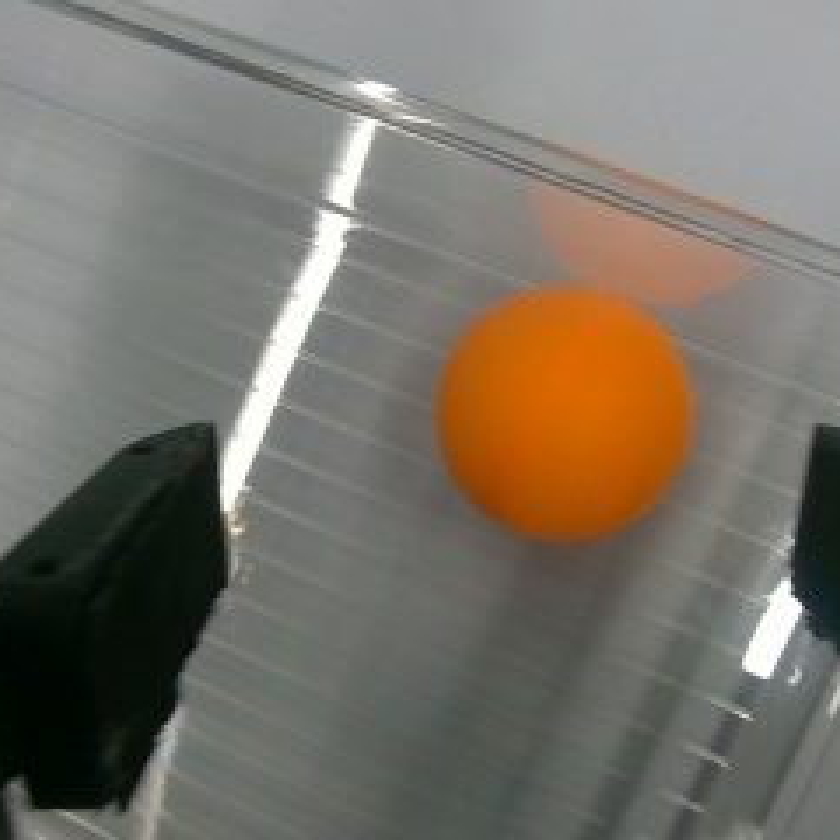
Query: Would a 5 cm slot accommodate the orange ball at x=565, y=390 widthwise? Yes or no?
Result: Yes
